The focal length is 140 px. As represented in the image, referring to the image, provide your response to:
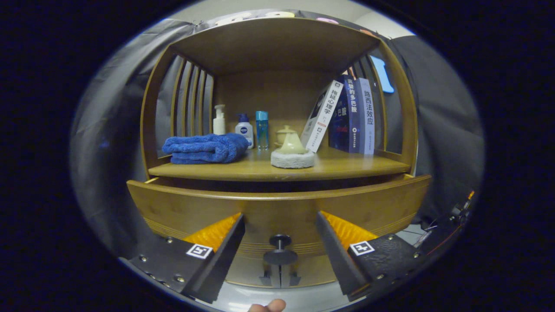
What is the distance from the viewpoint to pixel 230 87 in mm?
480

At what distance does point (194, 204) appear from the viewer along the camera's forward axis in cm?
14.6

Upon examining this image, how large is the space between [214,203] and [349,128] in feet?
1.22

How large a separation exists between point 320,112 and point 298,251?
35.5 cm

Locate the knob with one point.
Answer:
(280, 251)

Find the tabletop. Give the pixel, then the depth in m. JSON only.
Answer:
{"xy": [346, 167], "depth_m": 0.223}

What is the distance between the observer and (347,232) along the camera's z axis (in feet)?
0.31

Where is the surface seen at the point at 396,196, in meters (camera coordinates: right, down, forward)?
(0.167, 0.058, 0.147)

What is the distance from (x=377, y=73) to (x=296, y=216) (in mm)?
442

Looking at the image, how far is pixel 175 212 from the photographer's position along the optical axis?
0.15 m

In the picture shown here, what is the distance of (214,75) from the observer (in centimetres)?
43.8

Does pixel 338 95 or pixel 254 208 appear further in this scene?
pixel 338 95

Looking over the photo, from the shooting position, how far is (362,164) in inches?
9.38

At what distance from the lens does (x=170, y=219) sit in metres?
0.15

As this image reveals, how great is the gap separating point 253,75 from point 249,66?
0.202ft

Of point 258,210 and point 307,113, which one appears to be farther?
point 307,113

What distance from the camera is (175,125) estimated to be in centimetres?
28.1

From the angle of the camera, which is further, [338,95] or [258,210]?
[338,95]

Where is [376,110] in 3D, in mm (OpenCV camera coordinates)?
(261, -159, 297)
